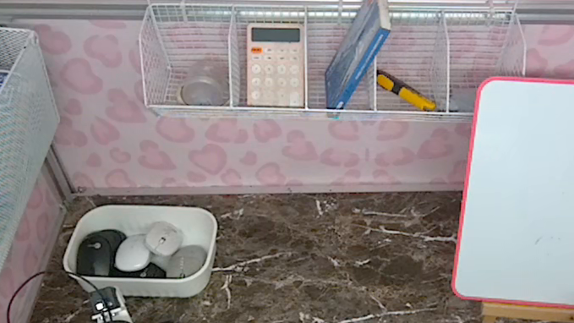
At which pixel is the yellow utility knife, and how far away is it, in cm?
(409, 95), 99.5 cm
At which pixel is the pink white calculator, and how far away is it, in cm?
(276, 71), 96.8 cm
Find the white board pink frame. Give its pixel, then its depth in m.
(560, 192), 0.929 m
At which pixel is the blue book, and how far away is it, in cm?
(351, 68), 92.1 cm
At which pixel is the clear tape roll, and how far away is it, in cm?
(198, 91), 99.2 cm
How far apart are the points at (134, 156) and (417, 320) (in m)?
0.62
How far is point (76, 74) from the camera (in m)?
1.08
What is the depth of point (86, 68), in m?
1.07
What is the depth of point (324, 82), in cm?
102.4
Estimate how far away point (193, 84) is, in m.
0.96
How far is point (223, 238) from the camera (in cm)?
115.9
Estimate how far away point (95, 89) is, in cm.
110.1
